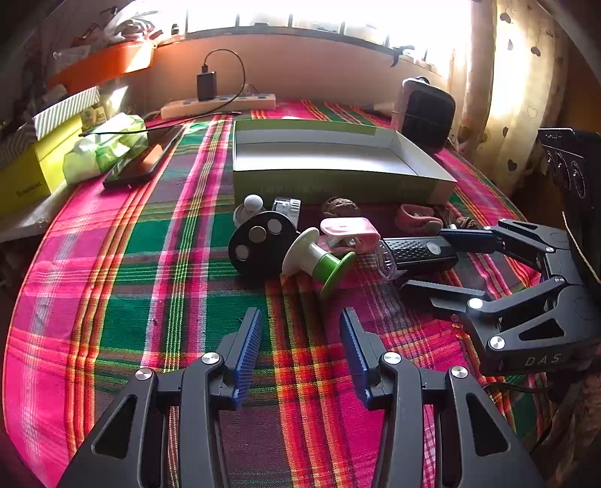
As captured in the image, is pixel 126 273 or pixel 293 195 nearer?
pixel 126 273

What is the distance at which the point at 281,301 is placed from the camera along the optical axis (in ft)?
0.451

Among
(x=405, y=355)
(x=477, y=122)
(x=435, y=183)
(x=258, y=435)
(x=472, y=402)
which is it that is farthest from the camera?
(x=477, y=122)

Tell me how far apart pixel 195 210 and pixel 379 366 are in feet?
0.593

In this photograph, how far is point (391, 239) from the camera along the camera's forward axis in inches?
5.85

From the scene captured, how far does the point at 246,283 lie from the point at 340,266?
61mm

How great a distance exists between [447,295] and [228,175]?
0.219 metres

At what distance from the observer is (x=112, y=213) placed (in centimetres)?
17.2

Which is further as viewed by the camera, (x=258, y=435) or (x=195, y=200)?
(x=195, y=200)

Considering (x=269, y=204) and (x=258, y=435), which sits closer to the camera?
(x=258, y=435)

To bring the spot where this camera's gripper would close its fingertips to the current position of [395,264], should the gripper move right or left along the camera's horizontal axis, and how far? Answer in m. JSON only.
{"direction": "right", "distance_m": 0.060}

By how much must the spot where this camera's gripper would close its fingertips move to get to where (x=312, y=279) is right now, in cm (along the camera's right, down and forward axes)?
(0.8, -1.9, 2.1)

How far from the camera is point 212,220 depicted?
0.178m

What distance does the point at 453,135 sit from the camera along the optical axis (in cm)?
47.5

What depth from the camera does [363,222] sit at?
0.529 feet

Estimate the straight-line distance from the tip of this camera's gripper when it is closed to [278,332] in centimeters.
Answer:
1.6

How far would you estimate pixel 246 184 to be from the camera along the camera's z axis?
0.169 metres

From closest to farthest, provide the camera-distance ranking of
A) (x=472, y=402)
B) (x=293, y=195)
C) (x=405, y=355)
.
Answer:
1. (x=472, y=402)
2. (x=405, y=355)
3. (x=293, y=195)

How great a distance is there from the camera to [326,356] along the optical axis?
0.118 m

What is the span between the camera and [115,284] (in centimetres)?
12.7

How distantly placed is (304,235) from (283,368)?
7.4 centimetres

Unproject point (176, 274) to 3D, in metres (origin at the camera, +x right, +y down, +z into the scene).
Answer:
(-0.084, 0.013, 0.141)

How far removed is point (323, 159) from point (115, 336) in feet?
0.893

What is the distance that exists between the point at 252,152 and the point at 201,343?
224 millimetres

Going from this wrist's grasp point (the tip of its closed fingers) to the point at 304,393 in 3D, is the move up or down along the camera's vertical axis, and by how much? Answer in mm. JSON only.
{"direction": "down", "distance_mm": 35}

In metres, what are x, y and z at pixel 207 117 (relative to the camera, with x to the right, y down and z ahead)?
(-0.183, -0.273, 0.374)

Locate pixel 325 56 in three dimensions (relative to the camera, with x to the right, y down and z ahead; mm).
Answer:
(68, -531, 449)
